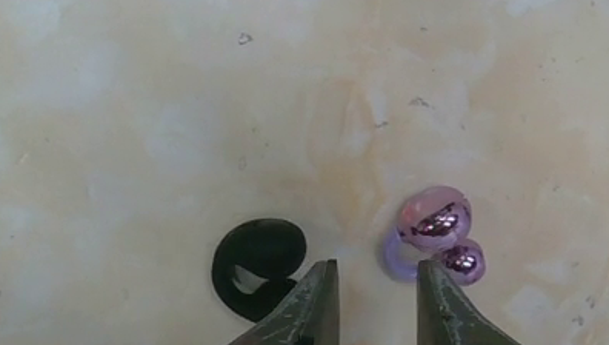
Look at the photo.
Is the camera more than 20 centimeters away from the spot at pixel x=314, y=171?
No.
In the actual world, the spot at pixel x=314, y=171 is how far from the spot at pixel x=356, y=60? A rough figure will do.
The spot at pixel x=356, y=60 lies at a distance from the spot at pixel x=314, y=171 of about 3 centimeters.
quick q: the spot at pixel x=356, y=60 under 7 centimeters from the cam?
No.
Which is farther away in this picture, the spot at pixel x=495, y=285 or the spot at pixel x=133, y=177?
Out of the spot at pixel x=495, y=285 and the spot at pixel x=133, y=177, the one further from the camera is the spot at pixel x=495, y=285.
How far off is the spot at pixel x=276, y=265 from whoever took this picture? A rough figure will do.
The distance from the camera to the spot at pixel x=276, y=265 is 16 centimeters.
